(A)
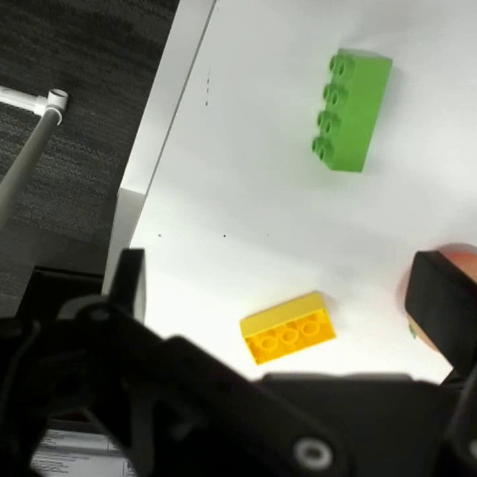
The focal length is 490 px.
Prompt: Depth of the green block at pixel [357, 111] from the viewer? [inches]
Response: ~10.5 inches

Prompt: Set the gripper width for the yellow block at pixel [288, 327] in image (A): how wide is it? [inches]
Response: ~1.5 inches

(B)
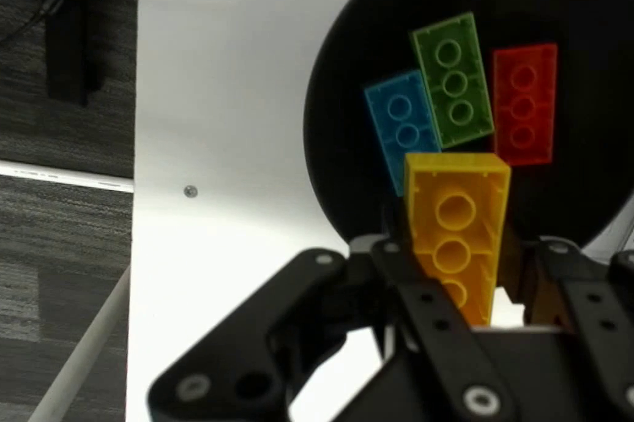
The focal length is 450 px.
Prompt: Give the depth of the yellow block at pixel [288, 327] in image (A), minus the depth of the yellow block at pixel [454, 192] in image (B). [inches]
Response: 8.2 inches

